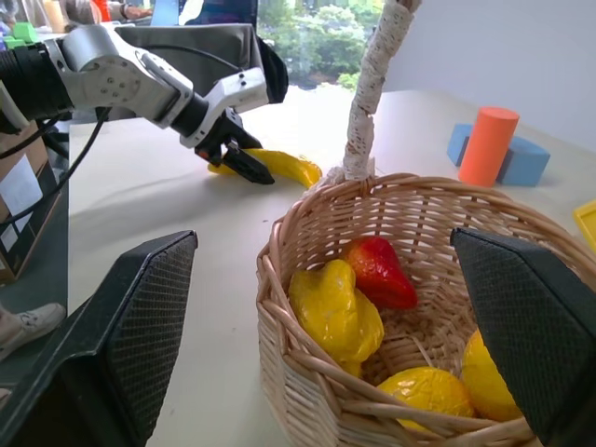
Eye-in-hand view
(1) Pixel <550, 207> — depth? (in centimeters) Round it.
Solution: 46 centimeters
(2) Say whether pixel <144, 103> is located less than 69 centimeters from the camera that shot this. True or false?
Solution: True
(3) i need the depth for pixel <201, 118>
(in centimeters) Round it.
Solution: 40 centimeters
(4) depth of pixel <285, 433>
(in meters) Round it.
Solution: 0.21 meters
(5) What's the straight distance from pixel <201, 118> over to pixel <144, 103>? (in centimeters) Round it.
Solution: 6 centimeters
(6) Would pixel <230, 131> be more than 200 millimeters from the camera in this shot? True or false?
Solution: True
